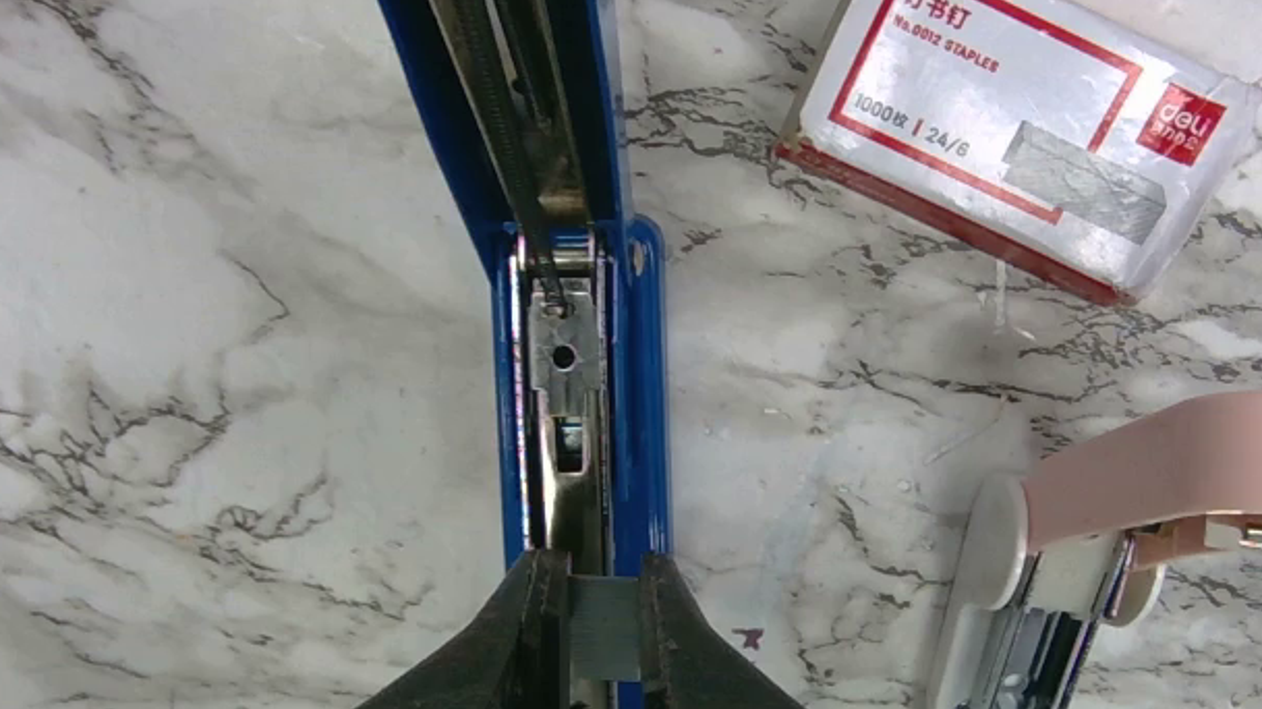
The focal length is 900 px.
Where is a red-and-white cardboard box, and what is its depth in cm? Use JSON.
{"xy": [995, 110], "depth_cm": 14.6}
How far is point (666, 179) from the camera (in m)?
0.17
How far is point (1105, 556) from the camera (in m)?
0.16
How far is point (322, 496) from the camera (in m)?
0.19
